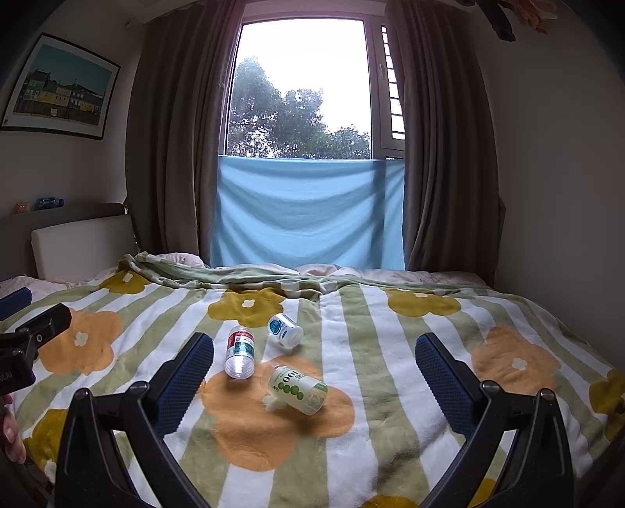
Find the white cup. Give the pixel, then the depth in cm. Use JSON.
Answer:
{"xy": [285, 331], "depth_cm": 53.0}

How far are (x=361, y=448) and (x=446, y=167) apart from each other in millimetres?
1286

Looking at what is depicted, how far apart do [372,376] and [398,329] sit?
0.180m

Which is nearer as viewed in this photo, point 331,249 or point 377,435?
point 377,435

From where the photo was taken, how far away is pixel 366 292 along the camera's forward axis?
2.465 feet

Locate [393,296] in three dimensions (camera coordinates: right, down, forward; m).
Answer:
(0.252, 0.106, 0.714)

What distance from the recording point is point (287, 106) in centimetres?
110.6

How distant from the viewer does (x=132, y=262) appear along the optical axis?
2.553 ft

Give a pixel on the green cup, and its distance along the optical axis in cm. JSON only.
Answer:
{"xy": [298, 389], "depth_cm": 33.1}

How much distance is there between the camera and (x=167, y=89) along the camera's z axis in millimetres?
829

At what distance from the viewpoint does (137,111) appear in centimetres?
84.8

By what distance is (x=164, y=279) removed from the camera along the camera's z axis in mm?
792

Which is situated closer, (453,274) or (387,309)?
(387,309)

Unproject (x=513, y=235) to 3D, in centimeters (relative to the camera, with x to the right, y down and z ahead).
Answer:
(108.7, -14.6, 95.7)

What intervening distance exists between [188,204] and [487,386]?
3.879ft

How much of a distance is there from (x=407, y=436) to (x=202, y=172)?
4.049ft

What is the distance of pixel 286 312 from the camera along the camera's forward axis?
68.2cm

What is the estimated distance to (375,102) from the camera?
105.6 centimetres
